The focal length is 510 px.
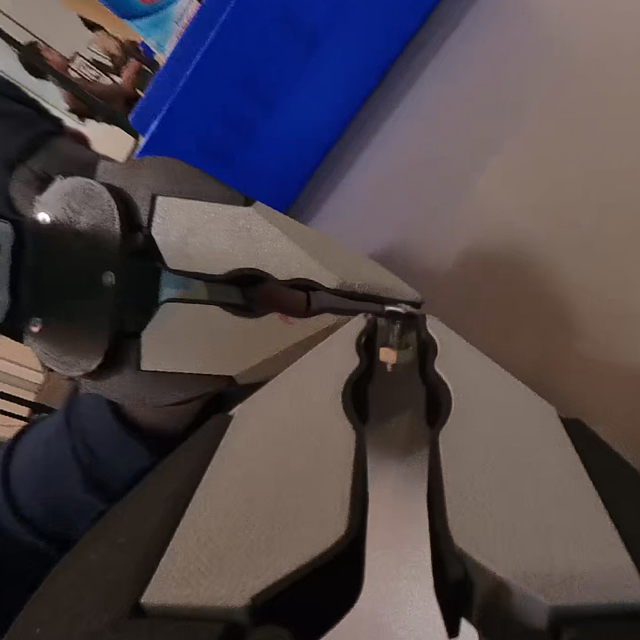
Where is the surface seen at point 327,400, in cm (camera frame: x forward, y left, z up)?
(9.8, -0.2, -1.6)

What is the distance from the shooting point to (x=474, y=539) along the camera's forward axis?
66mm

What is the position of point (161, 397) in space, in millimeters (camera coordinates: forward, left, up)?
(191, 54, -29)

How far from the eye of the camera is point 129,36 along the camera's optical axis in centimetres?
155.9

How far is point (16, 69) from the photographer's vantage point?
4.78 meters

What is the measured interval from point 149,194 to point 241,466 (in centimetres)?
14.0

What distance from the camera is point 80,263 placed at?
207mm

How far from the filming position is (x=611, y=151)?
0.18m

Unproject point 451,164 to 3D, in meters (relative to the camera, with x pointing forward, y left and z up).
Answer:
(0.258, -0.069, 0.077)

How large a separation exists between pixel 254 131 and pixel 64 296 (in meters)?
0.20

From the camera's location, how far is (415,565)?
0.16m

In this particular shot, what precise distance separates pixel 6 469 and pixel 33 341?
197 millimetres

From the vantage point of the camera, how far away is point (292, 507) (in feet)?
0.25

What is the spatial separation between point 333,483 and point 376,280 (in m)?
0.09

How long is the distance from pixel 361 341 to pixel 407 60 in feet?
1.02

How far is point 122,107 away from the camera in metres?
2.92

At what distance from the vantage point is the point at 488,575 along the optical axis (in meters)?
0.06
